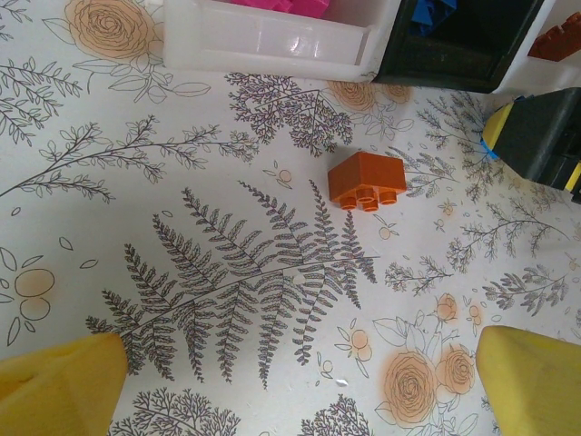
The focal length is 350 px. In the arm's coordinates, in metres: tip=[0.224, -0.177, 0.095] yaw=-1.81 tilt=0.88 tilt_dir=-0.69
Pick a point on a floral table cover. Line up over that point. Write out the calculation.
Floral table cover: pixel (172, 222)
Spot straight below the gripper: (218, 343)
Error right in the image ≈ -0.025 m
Error up in the image ≈ 0.055 m
Image right, in the arm's axes = (cos(yaw), sin(yaw)) = (cos(-1.81), sin(-1.81)) = (-0.237, -0.972)
Image up, in the arm's axes = (-sin(yaw), cos(yaw)) = (0.972, -0.237)
Move = error right × image right + error up × image up = -0.025 × (-0.237, -0.972) + 0.055 × (0.972, -0.237) = (0.059, 0.011) m
New position = tip + move = (0.224, -0.177) + (0.059, 0.011) = (0.283, -0.166) m
Length of the move = √(0.059² + 0.011²) = 0.060 m
Lined up before the move (within 0.02 m)? 0.060 ≥ 0.02, so no
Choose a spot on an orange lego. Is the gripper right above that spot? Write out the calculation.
Orange lego: pixel (368, 179)
Spot straight below the gripper: (218, 343)
Error right in the image ≈ 0.066 m
Error up in the image ≈ 0.081 m
Image right, in the arm's axes = (cos(yaw), sin(yaw)) = (cos(-1.81), sin(-1.81)) = (-0.237, -0.972)
Image up, in the arm's axes = (-sin(yaw), cos(yaw)) = (0.972, -0.237)
Move = error right × image right + error up × image up = 0.066 × (-0.237, -0.972) + 0.081 × (0.972, -0.237) = (0.063, -0.083) m
New position = tip + move = (0.224, -0.177) + (0.063, -0.083) = (0.287, -0.260) m
Length of the move = √(0.063² + (-0.083)²) = 0.104 m
Lined up (within 0.02 m)? 0.104 ≥ 0.02, so no
